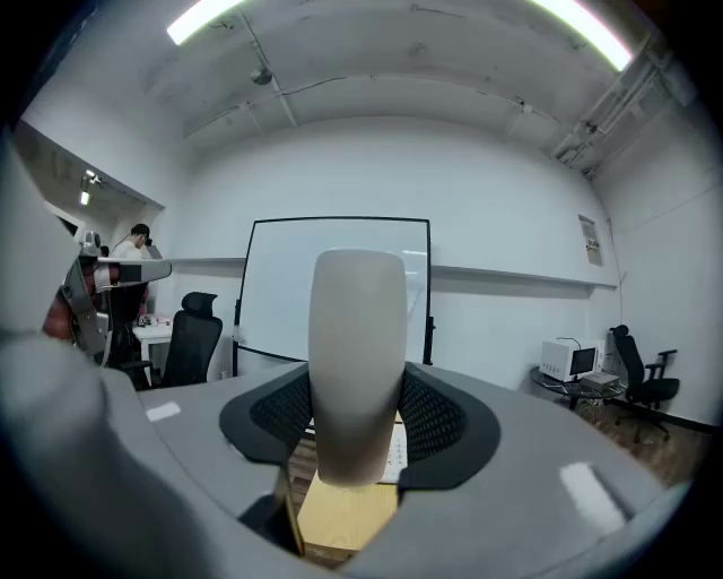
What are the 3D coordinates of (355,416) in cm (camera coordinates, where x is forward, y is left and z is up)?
(7.8, 0.4, -7.0)

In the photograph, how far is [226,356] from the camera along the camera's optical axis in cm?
127.0

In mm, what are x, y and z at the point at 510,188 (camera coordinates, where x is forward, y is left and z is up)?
(1147, -1354, 893)

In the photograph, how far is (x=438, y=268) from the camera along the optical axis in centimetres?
114.3

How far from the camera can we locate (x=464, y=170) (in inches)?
47.72

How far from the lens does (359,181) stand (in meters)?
1.265

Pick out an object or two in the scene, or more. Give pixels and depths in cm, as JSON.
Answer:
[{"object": "telephone handset", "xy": [357, 363], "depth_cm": 7.8}]

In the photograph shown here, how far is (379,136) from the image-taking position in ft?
4.455

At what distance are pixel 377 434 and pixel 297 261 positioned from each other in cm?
105.0

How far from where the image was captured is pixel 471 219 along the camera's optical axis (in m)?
1.129

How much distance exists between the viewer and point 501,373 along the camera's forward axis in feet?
3.416

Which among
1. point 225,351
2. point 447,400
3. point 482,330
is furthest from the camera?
point 225,351

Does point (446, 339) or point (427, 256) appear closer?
point (427, 256)

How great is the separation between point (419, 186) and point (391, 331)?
1.463m

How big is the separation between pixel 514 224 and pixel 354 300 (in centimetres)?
169.5

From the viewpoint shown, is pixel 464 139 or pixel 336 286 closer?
pixel 336 286

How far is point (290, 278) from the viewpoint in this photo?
100.4 centimetres

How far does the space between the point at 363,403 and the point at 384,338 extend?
0.119 feet
